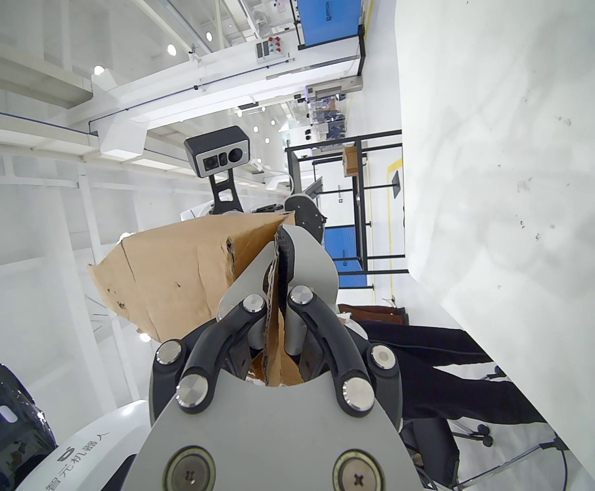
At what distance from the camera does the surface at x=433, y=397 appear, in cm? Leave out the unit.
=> 70.1
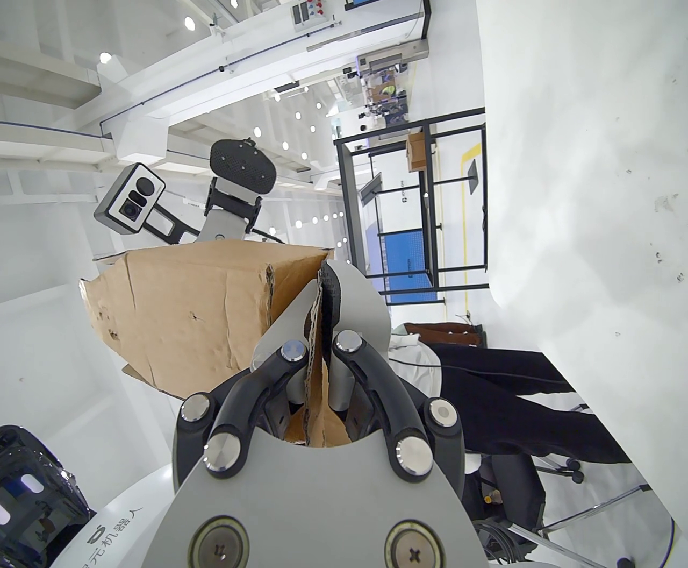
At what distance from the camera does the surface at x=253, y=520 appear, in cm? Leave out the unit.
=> 5.0
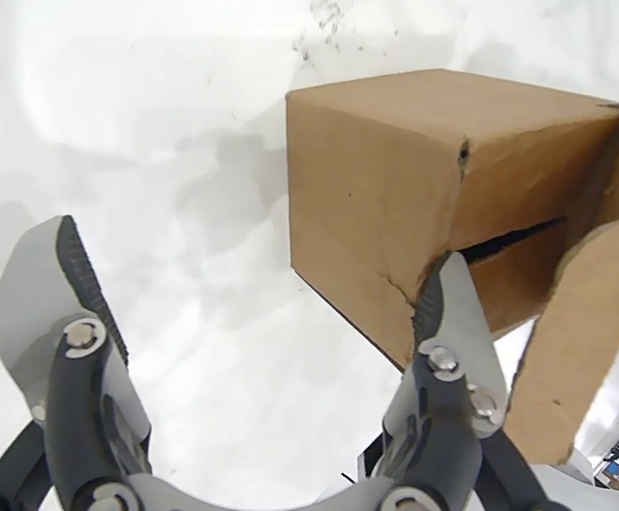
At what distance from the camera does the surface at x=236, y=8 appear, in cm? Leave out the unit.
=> 12.4
